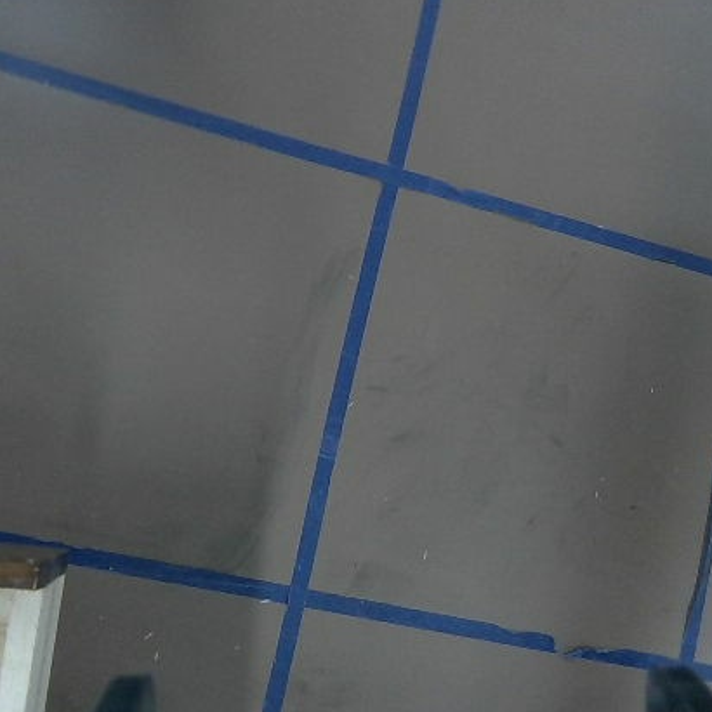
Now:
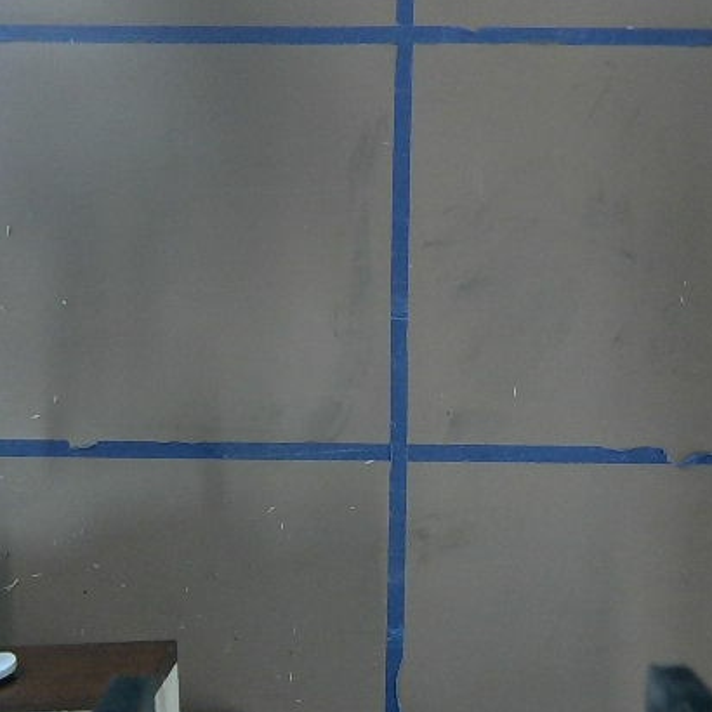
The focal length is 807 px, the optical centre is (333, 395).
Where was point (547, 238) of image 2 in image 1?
[487, 408]
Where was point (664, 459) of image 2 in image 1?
[551, 647]
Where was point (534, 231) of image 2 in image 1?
[475, 398]
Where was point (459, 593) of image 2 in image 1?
out of view
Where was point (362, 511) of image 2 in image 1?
[245, 652]
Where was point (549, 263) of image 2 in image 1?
[483, 432]
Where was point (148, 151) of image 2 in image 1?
[101, 222]
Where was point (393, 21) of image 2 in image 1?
[384, 159]
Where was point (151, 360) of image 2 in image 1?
[52, 446]
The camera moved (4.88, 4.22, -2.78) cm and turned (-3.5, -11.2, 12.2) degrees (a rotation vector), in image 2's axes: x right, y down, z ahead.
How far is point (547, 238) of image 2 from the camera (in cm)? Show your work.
Match in image 1: (487, 408)
Lens distortion: small
Corrected for the turn = (487, 408) rotated by (3.5, 11.2, -12.2) degrees = (652, 306)
Parallax in x = 652 - 547 = 105 px
Pixels from centre = 652 - 333 = 319 px
Depth = (focal length * move right - pixels from centre * move ahead) / parallax = (807 * 4.88 - 319 * (-2.78)) / 105 = (3938.16 - (-886.82)) / 105 = 4824.98 / 105 = 46.0 cm
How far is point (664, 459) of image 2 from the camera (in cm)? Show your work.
Match in image 1: (551, 647)
Lens distortion: small
Corrected for the turn = (551, 647) rotated by (3.5, 11.2, -12.2) degrees = (774, 540)
Parallax in x = 774 - 664 = 110 px
Pixels from centre = 774 - 333 = 441 px
Depth = (focal length * move right - pixels from centre * move ahead) / parallax = (807 * 4.88 - 441 * (-2.78)) / 110 = (3938.16 - (-1225.98)) / 110 = 5164.14 / 110 = 46.9 cm
